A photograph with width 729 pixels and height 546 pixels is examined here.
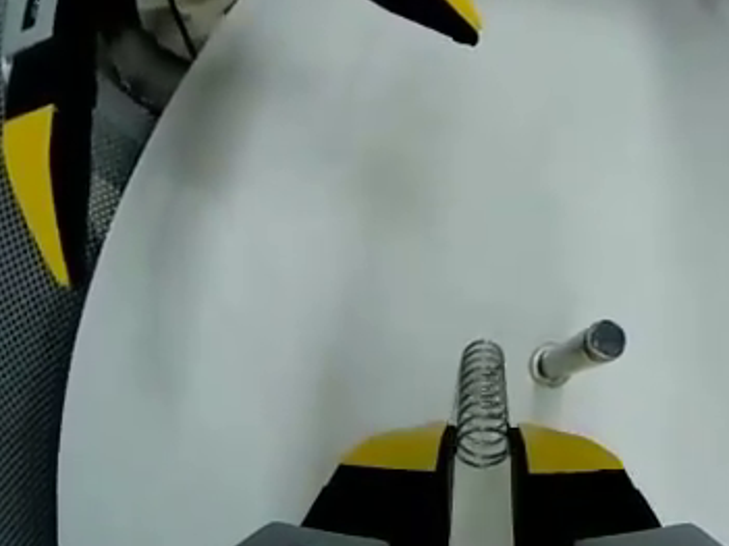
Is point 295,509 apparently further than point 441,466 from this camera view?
Yes

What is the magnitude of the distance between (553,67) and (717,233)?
12.7 cm

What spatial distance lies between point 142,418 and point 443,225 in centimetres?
16.1

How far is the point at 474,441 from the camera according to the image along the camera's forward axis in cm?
12.5

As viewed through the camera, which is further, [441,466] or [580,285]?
[580,285]

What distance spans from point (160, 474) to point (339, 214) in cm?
14.2

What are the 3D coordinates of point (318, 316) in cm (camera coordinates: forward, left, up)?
(17.8, 1.9, -1.8)

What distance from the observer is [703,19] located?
0.212 meters

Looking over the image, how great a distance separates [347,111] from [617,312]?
159 millimetres

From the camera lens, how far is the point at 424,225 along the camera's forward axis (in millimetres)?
184

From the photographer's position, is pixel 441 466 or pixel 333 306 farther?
pixel 333 306

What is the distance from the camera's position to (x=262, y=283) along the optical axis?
7.30 inches

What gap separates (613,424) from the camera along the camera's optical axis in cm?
14.7

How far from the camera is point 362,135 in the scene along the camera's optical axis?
203mm

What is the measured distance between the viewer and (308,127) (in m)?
0.209

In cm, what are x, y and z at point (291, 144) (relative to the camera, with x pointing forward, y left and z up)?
(20.7, 3.7, 6.1)

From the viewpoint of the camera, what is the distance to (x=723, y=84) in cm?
19.1

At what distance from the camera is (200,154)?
0.213m

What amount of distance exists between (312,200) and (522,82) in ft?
0.410

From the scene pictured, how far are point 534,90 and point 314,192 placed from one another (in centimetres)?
12.4

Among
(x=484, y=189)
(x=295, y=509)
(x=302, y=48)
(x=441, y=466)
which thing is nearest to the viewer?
(x=441, y=466)

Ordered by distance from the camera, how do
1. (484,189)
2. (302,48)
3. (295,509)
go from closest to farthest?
(295,509) < (484,189) < (302,48)

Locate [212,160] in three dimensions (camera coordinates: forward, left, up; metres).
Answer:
(0.210, 0.079, 0.054)
